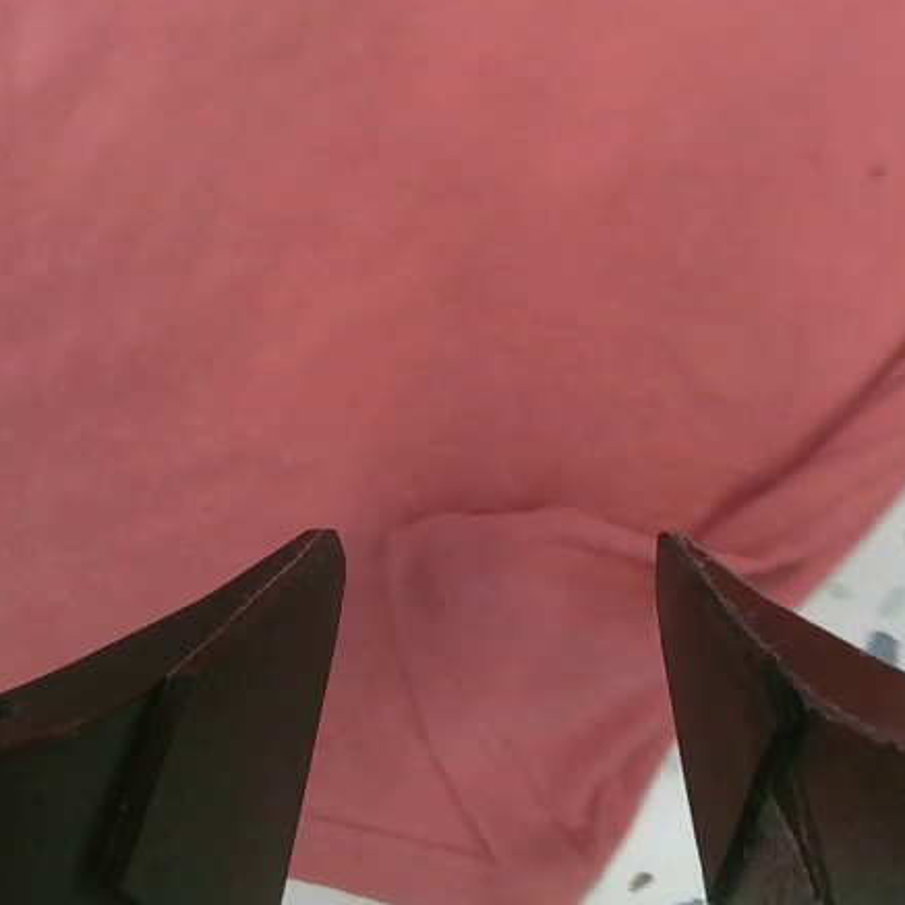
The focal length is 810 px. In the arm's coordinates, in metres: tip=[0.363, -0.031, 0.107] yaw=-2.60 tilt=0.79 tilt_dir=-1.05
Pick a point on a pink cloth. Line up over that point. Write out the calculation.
Pink cloth: pixel (498, 243)
Where the gripper would land: (501, 481)
Gap right in the picture ≈ -0.001 m
Gap up in the picture ≈ 0.070 m
Picture right, in the arm's axes = (cos(yaw), sin(yaw)) = (cos(-2.60), sin(-2.60)) = (-0.857, -0.516)
Picture up, in the arm's axes = (-sin(yaw), cos(yaw)) = (0.516, -0.857)
Move = gap right × picture right + gap up × picture up = -0.001 × (-0.857, -0.516) + 0.070 × (0.516, -0.857) = (0.037, -0.059) m
New position = tip + move = (0.363, -0.031) + (0.037, -0.059) = (0.400, -0.090) m
Length of the move = √(0.037² + (-0.059)²) = 0.070 m
Lined up already (within 0.02 m)? 0.070 ≥ 0.02, so no
